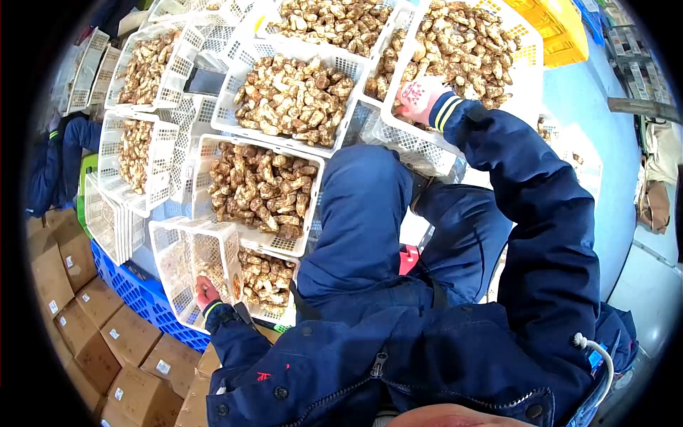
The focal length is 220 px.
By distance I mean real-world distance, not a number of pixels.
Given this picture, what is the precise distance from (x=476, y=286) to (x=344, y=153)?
0.395 m

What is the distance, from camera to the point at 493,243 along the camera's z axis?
386 mm

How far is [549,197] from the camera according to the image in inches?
7.12

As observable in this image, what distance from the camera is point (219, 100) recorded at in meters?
0.562

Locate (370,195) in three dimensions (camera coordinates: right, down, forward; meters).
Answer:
(0.020, -0.029, 0.348)

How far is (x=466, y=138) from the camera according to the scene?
278mm

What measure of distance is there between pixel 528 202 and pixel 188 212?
1152 millimetres

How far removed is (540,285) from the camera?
163 millimetres

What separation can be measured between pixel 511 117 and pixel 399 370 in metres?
0.323

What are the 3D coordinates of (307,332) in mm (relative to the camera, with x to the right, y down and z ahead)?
(-62, 145, 235)

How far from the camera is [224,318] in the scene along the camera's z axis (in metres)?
0.409

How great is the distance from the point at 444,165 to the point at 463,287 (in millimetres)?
428

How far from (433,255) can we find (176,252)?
89.4cm

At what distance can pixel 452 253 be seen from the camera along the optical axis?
0.442 meters

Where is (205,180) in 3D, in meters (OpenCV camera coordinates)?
(-0.565, -0.122, 0.662)

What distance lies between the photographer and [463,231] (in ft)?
1.424

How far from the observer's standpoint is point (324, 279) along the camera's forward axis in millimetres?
421
